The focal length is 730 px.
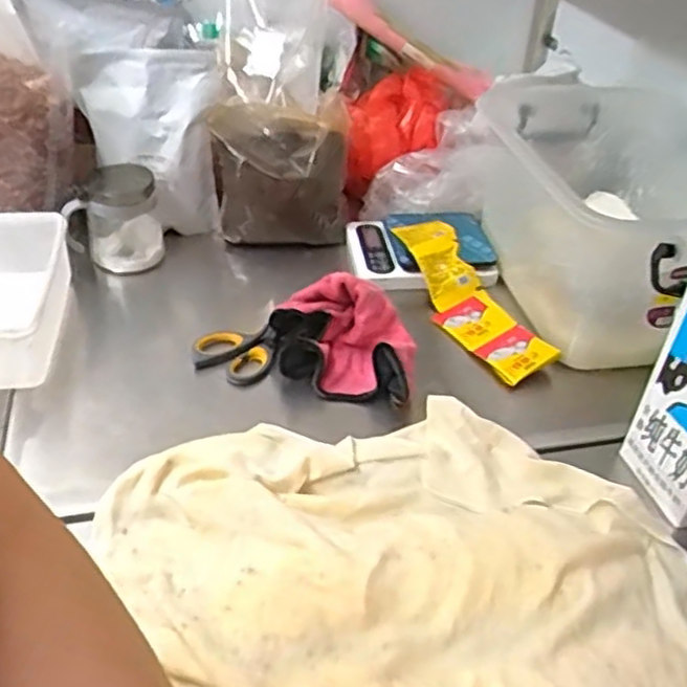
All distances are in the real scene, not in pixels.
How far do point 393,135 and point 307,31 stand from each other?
0.210 m

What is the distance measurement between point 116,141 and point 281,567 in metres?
0.583

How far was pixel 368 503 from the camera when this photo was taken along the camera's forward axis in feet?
2.042

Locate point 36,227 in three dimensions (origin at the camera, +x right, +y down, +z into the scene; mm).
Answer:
(-353, -133, 837)

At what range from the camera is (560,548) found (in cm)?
55.4

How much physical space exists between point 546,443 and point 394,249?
0.324 metres

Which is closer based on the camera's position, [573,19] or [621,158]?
[621,158]

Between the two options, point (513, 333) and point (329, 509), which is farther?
point (513, 333)

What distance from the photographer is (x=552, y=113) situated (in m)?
0.893

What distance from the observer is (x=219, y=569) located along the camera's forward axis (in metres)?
0.563

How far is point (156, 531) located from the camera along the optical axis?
1.956 ft

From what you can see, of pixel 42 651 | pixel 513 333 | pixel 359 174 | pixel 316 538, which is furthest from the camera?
pixel 359 174

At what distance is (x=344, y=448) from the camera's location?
0.659m

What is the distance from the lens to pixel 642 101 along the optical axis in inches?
34.10

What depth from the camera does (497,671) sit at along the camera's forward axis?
49.0 centimetres

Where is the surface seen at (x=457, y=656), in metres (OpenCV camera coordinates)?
(0.079, 0.216, 0.504)

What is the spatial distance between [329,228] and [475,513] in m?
0.457

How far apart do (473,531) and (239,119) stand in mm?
604

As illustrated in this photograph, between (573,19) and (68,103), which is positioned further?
(573,19)

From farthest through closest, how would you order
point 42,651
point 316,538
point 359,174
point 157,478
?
point 359,174, point 157,478, point 316,538, point 42,651

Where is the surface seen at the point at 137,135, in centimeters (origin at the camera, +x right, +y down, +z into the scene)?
(-25.0, -25.3, 88.6)

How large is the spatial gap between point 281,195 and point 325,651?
0.566 m

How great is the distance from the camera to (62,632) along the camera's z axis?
11.09 inches
